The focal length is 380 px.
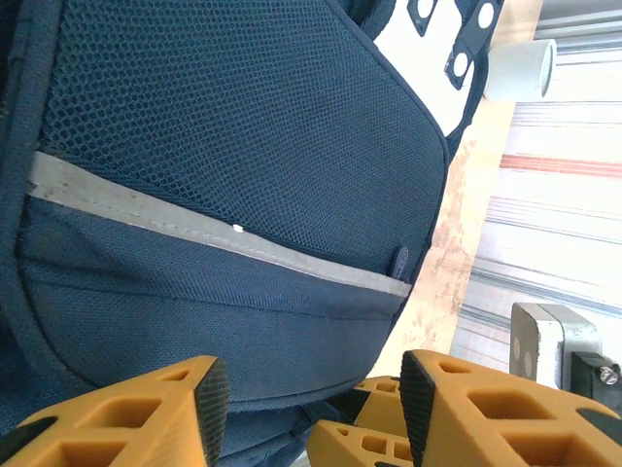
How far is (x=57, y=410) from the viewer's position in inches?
2.63

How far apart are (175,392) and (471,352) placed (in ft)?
2.421

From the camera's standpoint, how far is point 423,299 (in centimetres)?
51.5

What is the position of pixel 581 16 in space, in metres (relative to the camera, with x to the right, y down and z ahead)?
(0.498, -0.390, 0.681)

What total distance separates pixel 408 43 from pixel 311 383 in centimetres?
17.5

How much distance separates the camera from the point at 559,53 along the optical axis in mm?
701

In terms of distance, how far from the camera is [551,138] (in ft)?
2.246

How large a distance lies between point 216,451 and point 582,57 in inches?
34.06

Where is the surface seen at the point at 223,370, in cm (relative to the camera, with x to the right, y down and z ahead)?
(-2.1, 3.4, 9.3)

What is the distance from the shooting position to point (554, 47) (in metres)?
0.481

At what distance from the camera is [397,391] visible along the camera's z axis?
0.199 meters

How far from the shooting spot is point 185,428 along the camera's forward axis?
0.068 metres

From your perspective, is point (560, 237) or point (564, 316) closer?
point (564, 316)

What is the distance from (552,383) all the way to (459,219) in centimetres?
44.2

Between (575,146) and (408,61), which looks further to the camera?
(575,146)

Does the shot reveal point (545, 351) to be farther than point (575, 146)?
No

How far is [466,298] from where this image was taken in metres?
0.723

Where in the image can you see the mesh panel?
[242,107]
